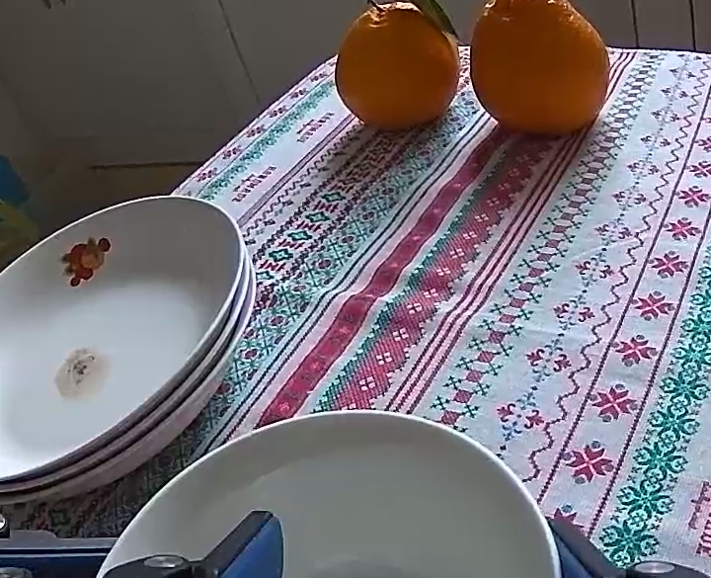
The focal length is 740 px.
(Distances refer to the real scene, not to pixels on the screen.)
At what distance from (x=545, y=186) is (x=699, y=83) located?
150 millimetres

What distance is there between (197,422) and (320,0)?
3.430ft

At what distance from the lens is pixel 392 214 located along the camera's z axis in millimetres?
394

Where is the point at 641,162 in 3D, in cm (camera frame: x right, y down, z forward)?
(15.3, -7.1, 37.4)

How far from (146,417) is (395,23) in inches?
11.15

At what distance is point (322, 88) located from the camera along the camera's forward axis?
1.797ft

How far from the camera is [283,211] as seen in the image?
0.429m

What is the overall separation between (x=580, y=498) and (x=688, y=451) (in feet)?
0.141

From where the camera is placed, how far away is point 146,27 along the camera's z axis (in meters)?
1.423

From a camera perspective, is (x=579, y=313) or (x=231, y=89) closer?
(x=579, y=313)

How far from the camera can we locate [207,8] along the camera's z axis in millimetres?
1317

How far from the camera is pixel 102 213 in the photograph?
1.281 feet

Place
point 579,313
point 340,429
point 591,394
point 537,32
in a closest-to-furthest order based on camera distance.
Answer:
point 340,429 < point 591,394 < point 579,313 < point 537,32

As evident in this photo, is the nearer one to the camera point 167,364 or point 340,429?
point 340,429

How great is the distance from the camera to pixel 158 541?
0.534 ft

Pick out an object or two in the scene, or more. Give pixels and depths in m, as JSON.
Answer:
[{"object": "patterned tablecloth", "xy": [682, 297], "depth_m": 0.290}, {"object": "plain white bowl", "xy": [356, 525], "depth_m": 0.168}]

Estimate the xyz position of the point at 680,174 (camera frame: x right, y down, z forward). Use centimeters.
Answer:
(16.9, -6.3, 35.6)

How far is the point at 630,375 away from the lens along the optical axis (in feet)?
0.870
